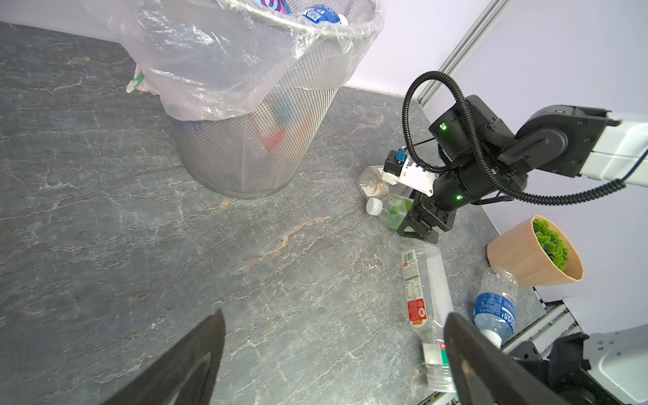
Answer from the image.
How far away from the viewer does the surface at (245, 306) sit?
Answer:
It's roughly 0.316 m from the lens.
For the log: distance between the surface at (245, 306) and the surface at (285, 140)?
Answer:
Best guess: 0.220 m.
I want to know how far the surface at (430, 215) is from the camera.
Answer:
Approximately 0.373 m.
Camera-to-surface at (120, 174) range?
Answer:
It's 0.339 m away.
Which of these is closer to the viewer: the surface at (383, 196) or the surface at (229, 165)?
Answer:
That would be the surface at (229, 165).
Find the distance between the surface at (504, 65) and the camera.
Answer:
0.665 m from the camera.
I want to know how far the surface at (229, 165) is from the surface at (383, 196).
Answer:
About 0.300 m, straight-line.
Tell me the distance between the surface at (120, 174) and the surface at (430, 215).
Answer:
I get 0.479 m.
